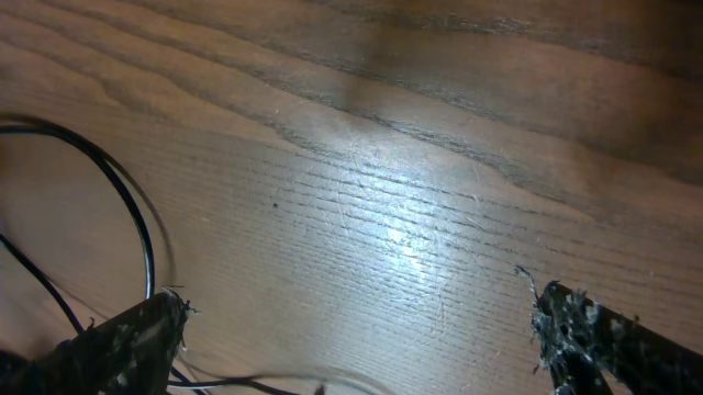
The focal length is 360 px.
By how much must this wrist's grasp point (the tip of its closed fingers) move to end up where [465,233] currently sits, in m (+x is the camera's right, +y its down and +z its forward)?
(0.045, -0.021, 0.042)

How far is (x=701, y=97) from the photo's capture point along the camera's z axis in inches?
3.65

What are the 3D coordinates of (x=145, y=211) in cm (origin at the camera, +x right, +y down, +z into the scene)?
(-11.5, 0.9, 20.1)

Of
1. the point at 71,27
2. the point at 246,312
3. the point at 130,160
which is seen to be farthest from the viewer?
the point at 246,312

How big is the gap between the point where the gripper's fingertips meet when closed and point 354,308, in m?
0.088

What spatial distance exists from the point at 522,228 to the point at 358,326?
0.098 meters

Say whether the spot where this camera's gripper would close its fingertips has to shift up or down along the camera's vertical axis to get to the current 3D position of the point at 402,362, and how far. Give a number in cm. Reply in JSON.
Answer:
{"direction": "down", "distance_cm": 5.3}

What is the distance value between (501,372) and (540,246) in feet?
0.244

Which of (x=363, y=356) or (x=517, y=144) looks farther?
(x=363, y=356)

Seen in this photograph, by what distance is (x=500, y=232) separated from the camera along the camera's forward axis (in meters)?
0.131

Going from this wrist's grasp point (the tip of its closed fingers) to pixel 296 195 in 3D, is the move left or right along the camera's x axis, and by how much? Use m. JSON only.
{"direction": "left", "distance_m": 0.023}

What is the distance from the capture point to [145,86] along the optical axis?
0.157 metres

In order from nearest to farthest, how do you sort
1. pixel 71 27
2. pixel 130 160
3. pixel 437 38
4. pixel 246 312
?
pixel 437 38 < pixel 71 27 < pixel 130 160 < pixel 246 312

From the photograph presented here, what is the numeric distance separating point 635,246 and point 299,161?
0.404ft

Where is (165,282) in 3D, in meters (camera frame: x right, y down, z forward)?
(-0.119, 0.057, 0.231)

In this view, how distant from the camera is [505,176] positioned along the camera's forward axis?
4.75 inches

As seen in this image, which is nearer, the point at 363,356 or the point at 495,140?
the point at 495,140

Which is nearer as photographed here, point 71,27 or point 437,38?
point 437,38

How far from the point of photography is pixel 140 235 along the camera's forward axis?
199 millimetres

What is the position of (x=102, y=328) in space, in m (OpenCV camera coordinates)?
(-0.049, 0.027, 0.071)

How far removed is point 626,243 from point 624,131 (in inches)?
1.56

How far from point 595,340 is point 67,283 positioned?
1.154 feet

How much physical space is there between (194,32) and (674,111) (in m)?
0.158

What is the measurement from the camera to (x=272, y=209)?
0.543 feet

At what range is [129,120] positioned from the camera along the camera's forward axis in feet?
0.559

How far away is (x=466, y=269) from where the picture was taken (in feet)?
0.474

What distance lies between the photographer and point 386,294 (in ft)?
0.548
